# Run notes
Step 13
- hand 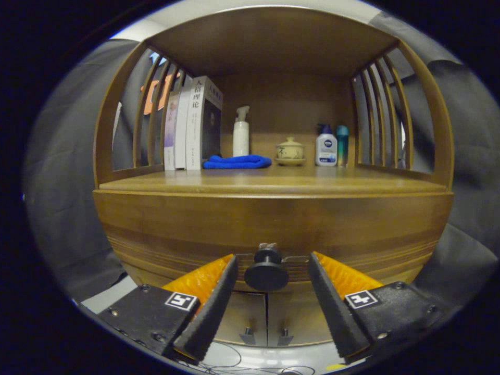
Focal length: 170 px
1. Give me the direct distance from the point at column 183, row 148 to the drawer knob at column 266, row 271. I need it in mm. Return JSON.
{"estimate_mm": 361}
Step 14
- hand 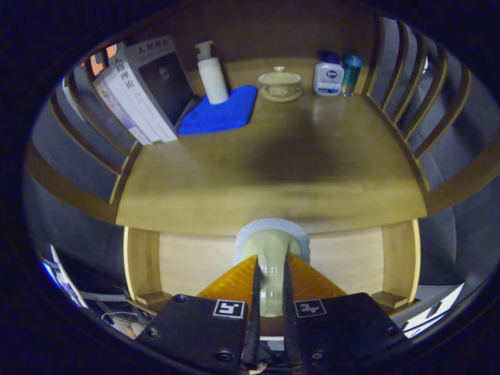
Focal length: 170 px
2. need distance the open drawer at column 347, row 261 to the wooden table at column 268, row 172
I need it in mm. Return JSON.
{"estimate_mm": 232}
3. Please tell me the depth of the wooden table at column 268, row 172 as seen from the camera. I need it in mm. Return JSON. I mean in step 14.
{"estimate_mm": 225}
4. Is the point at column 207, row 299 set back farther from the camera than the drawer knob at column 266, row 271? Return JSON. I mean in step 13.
{"estimate": false}
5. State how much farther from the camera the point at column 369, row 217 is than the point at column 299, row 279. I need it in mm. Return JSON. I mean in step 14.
{"estimate_mm": 78}
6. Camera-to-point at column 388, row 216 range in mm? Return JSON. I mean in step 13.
{"estimate_mm": 129}
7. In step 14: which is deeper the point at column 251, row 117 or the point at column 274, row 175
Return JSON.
{"estimate": "point at column 251, row 117"}
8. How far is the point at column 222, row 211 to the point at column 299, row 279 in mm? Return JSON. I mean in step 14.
{"estimate_mm": 141}
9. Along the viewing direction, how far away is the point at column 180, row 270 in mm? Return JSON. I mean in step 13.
{"estimate_mm": 177}
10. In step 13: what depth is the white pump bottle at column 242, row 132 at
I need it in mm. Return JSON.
{"estimate_mm": 478}
